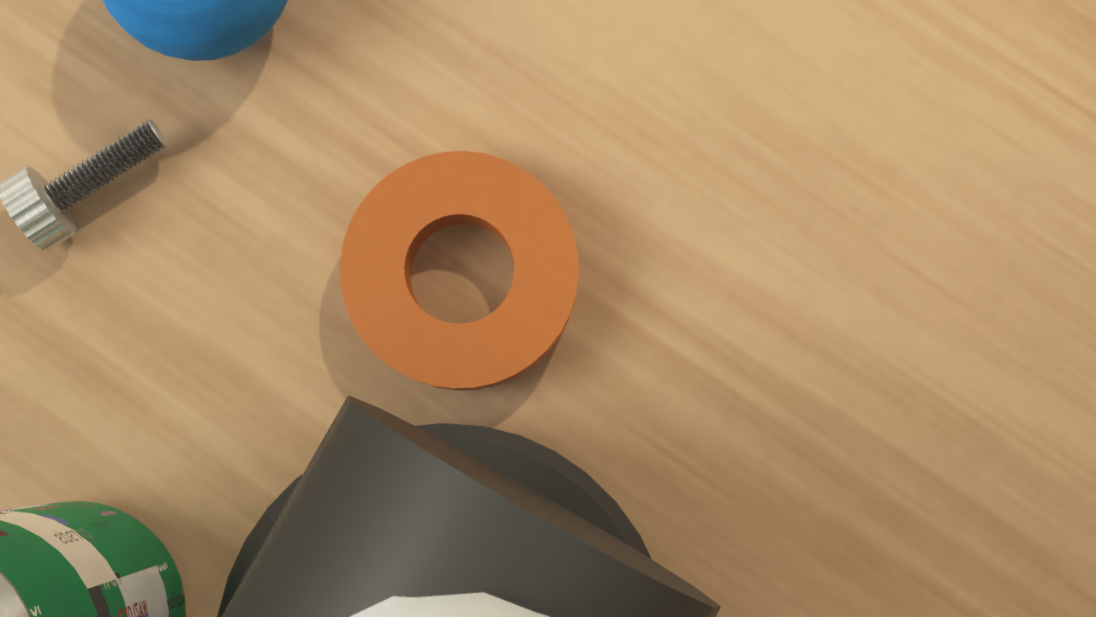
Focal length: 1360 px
Checking: how far is the bolt near <55, 198> from my camera right now?
Answer:
400 mm.
The spot at pixel <375, 298> — depth?
Answer:
393 mm.
Find the real distance, not the image one, between the spot at pixel <539, 448> and the bolt near <55, 198>.
Answer:
161 mm.
